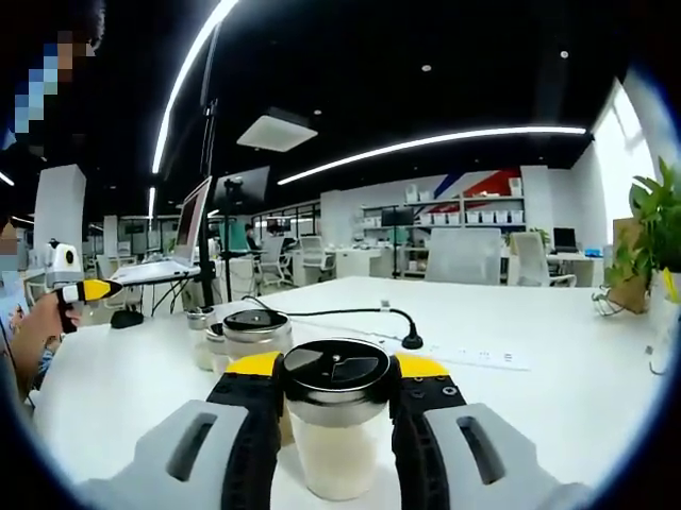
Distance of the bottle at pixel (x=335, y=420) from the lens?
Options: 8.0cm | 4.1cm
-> 8.0cm
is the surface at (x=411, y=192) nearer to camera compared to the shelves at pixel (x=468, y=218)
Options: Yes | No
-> No
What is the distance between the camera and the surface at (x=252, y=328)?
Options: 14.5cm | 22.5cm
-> 14.5cm
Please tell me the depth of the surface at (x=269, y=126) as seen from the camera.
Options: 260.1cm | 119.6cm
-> 260.1cm
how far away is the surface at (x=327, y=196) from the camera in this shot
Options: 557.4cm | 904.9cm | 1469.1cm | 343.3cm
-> 557.4cm
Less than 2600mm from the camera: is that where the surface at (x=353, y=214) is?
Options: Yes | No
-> No
